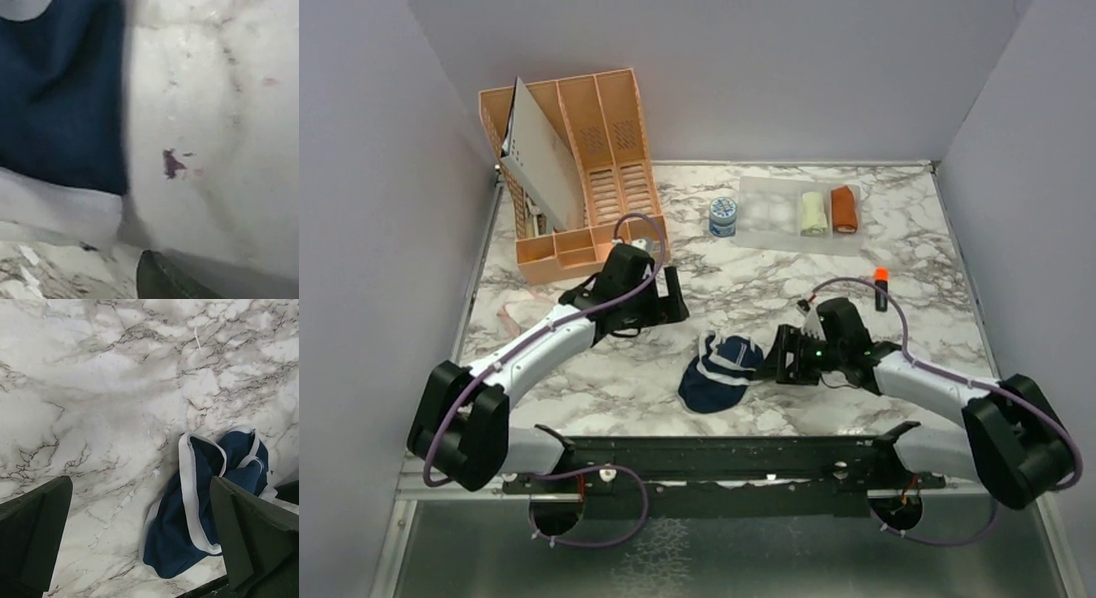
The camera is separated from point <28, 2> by 13.3 centimeters.
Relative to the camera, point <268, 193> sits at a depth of 12.8 centimeters.
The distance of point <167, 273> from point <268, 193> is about 2.8 centimeters.
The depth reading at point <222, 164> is 13.2 centimeters.
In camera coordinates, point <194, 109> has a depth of 13.2 centimeters.
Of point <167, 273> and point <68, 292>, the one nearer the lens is point <167, 273>.
